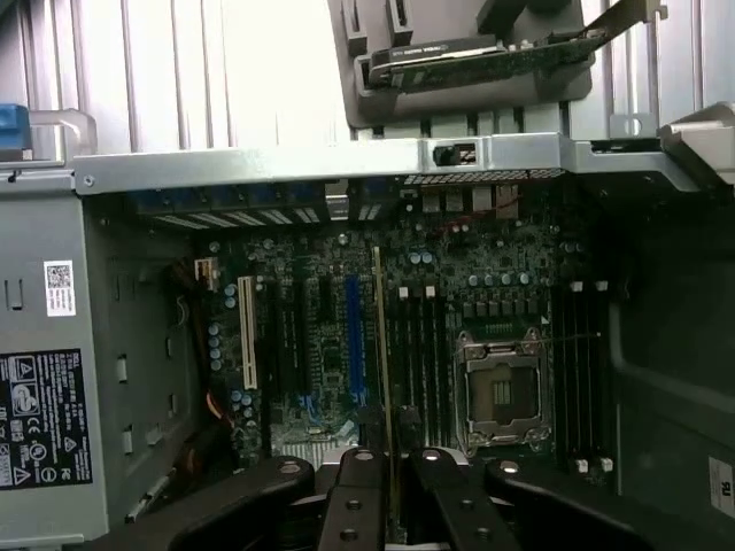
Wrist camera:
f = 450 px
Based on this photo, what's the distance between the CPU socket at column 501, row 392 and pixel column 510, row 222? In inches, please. Roughly 5.4in
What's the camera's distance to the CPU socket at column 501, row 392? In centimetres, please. Roughly 36.3cm
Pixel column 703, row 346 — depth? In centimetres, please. Roughly 27.3cm
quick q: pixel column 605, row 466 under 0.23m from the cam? Nope
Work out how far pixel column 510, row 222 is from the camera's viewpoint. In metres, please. Roughly 0.362m
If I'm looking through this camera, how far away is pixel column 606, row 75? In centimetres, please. Roughly 38.2cm
